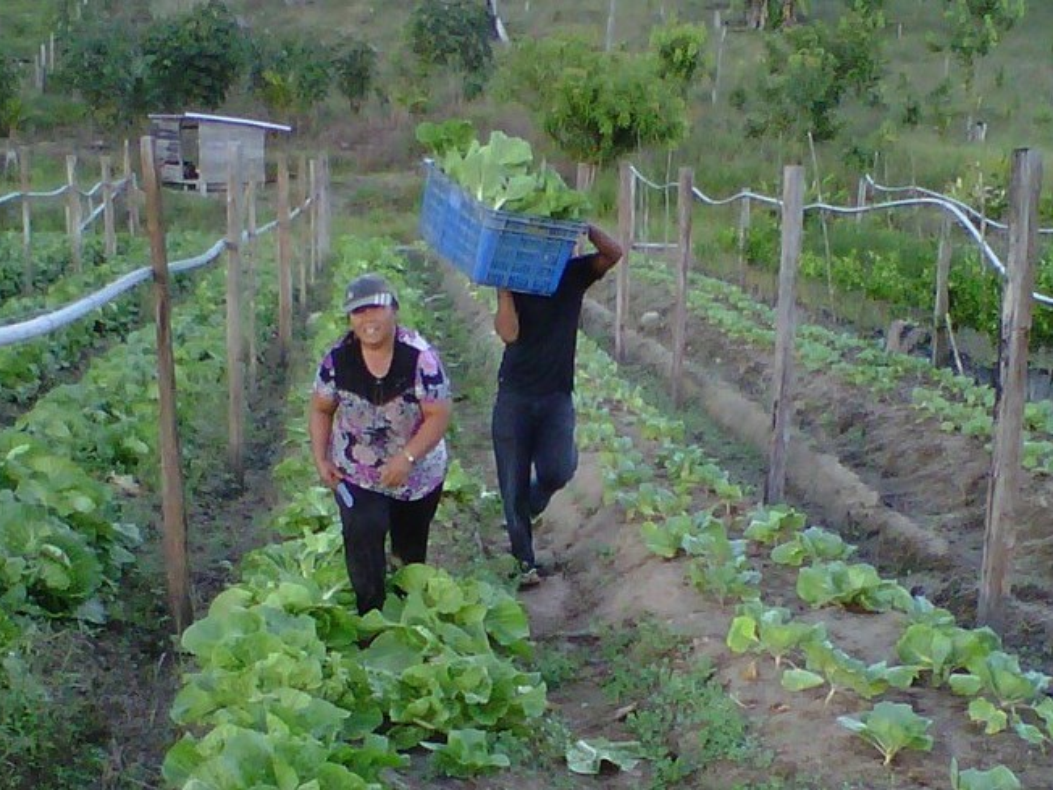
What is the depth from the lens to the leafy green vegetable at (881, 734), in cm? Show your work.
Edge pixels: (837, 723), (932, 723)
Actual size across the line of sight ≈ 29.2 cm
Size in pixels = 932 − 837 = 95 px
Focal length ≈ 1350 px
Distance from the camera = focal length × actual size ÷ size in pixels = 1350 × 29.2 ÷ 95 = 414.9 cm
